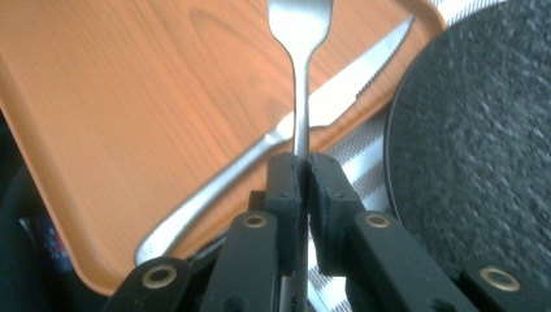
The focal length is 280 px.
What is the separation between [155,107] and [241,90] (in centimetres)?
6.1

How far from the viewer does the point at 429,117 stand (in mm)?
153

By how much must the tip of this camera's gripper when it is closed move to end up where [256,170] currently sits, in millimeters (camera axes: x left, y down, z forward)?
(20, 3, 62)

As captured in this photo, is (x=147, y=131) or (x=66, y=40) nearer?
(x=147, y=131)

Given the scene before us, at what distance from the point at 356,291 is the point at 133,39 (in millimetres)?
227

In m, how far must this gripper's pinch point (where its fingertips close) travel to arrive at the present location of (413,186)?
0.068

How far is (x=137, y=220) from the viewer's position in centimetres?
17.6

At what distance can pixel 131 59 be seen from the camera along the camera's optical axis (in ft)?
0.683

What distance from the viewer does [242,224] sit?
68mm

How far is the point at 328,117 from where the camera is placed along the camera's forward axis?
0.174m

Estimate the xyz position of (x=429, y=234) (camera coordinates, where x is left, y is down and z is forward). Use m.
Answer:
(-0.074, 0.038, 0.135)

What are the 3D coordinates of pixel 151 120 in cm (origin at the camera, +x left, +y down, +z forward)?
(8.5, -2.4, 19.3)

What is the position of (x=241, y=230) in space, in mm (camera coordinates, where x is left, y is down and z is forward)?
(8, 17, 66)

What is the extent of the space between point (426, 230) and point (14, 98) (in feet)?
0.946

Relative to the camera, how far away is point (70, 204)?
184 mm

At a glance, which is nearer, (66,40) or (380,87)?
(380,87)

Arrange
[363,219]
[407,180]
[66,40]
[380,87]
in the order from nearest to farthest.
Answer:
1. [363,219]
2. [407,180]
3. [380,87]
4. [66,40]

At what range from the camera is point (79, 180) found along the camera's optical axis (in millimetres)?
188

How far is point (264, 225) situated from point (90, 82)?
20.6 centimetres

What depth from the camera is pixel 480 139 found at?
0.501 ft

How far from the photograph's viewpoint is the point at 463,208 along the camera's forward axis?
0.466 ft

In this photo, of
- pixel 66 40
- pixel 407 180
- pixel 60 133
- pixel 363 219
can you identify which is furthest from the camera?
pixel 66 40

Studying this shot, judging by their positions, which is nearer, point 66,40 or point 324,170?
point 324,170

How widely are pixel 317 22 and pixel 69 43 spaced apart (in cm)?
21.9

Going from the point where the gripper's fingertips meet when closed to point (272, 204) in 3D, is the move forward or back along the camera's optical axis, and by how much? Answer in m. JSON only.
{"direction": "back", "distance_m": 0.039}

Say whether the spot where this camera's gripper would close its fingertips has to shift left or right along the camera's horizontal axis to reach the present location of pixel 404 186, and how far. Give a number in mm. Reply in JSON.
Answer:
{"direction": "right", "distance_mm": 56}

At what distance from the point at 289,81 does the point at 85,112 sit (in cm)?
14.7
